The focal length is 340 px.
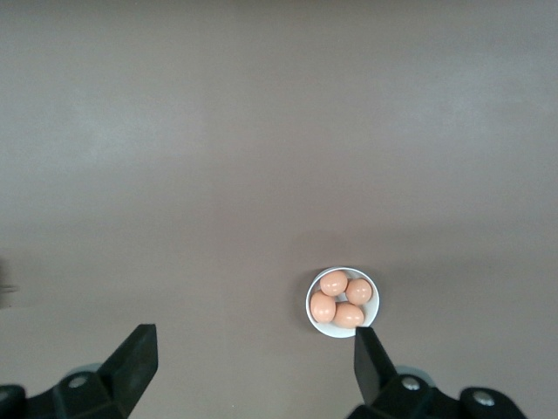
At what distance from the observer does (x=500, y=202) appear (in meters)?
0.576

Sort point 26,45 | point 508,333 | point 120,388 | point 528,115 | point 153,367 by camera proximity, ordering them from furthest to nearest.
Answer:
point 508,333 > point 528,115 > point 26,45 > point 153,367 > point 120,388

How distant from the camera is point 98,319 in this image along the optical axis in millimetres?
586

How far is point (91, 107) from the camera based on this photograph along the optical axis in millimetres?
536

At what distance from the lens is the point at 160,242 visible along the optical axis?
1.869 feet

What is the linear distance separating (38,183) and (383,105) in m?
0.580

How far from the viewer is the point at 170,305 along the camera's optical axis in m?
0.586

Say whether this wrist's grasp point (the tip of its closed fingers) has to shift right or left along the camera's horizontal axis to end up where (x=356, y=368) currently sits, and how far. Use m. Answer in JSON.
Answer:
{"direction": "right", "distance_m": 0.043}

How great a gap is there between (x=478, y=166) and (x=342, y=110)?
25.1 centimetres

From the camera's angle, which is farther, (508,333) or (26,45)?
(508,333)

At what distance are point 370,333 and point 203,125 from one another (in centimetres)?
47.7

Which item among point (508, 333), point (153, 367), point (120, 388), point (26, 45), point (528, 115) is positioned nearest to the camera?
point (120, 388)

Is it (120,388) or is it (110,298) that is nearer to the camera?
(120,388)

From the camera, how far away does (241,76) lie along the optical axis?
21.09 inches

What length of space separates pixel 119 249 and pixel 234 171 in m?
0.237

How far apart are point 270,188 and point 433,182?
0.275m

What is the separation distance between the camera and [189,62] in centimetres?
53.1

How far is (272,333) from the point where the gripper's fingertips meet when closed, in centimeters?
46.1

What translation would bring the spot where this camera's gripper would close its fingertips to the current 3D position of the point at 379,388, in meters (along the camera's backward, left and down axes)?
(0.051, -0.044, 0.000)

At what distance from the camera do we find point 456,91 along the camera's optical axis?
1.797 feet

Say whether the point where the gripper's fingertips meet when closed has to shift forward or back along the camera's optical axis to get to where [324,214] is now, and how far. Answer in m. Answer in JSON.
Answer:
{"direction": "forward", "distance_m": 0.407}

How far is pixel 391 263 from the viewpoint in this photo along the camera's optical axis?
0.585 meters

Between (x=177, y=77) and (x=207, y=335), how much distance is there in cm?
43.8

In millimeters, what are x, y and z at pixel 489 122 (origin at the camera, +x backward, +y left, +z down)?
(-557, -347, -147)

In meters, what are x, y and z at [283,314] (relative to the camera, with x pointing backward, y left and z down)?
(-0.593, -0.005, 0.182)

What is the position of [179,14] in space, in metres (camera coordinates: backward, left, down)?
(-0.520, 0.158, -0.305)

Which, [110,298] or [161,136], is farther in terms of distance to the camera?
[110,298]
